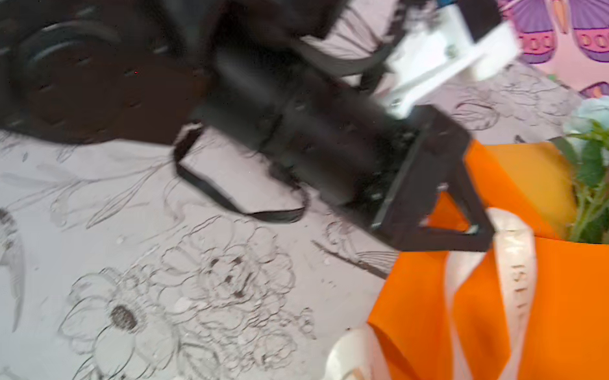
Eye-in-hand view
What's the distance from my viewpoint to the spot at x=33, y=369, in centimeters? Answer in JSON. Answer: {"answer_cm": 33.7}
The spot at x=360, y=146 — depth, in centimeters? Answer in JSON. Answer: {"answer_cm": 21.6}
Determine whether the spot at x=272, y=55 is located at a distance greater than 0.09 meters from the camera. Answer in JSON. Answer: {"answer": true}
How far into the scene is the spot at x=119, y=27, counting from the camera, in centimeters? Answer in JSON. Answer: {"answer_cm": 14.6}
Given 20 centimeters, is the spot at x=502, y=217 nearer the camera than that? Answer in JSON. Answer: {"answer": false}
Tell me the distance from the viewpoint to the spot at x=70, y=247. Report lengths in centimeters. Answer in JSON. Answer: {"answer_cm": 39.1}
